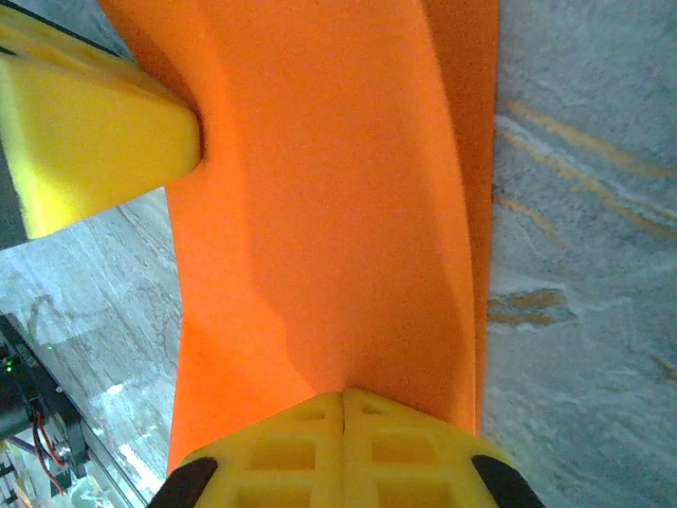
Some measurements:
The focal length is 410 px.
(1) How far off is the surface at [514, 378] from whoever took this picture in cm?
Solution: 6.5cm.
(2) Figure out whether the surface at [169, 259] or the surface at [70, 131] is nearer the camera.
Solution: The surface at [70, 131].
(3) Work out how far the surface at [309, 222] is from the camera's viewpoint. [cm]
Solution: 8.2cm.
